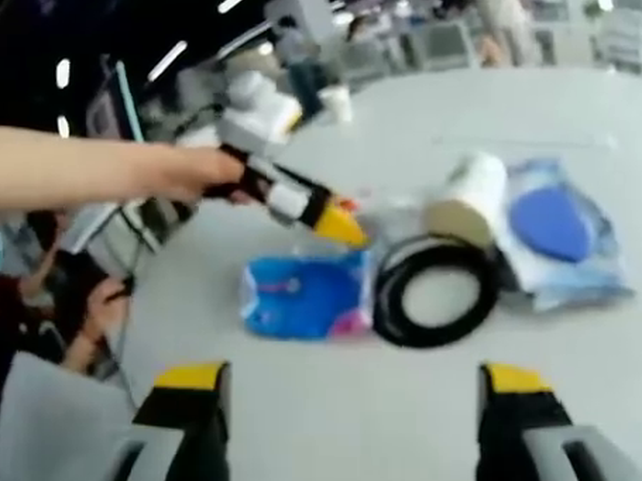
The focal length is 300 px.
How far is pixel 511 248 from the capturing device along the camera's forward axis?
8.50 inches

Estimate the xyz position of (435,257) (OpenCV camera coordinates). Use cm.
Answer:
(10.5, 1.6, 26.2)

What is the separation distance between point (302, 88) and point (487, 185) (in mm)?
3455

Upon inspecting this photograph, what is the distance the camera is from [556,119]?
0.37 meters

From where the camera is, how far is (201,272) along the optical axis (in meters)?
0.42

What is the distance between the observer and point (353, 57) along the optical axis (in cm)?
255.0

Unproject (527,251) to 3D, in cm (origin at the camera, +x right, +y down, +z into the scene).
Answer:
(17.5, 1.1, 21.3)

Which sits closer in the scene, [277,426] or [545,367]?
[545,367]

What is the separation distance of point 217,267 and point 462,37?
7.142ft

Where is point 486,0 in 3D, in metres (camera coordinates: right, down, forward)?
(1.221, -1.865, 1.489)

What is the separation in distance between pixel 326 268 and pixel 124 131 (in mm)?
564

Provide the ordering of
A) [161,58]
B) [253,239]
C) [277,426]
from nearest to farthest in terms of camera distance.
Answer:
[277,426] < [253,239] < [161,58]

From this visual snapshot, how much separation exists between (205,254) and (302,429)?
340 millimetres

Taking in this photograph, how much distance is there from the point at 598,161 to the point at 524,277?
26.6 centimetres

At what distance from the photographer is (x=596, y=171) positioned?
25.3 cm

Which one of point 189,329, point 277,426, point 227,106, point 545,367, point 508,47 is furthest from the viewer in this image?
point 508,47

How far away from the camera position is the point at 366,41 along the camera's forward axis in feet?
7.87

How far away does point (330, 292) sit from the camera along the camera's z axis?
0.850 ft

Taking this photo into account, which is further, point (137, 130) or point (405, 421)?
point (137, 130)

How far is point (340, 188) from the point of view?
1.486 ft

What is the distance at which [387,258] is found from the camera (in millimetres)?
284

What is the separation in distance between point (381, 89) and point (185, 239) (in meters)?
0.75

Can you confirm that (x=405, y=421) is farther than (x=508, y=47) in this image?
No
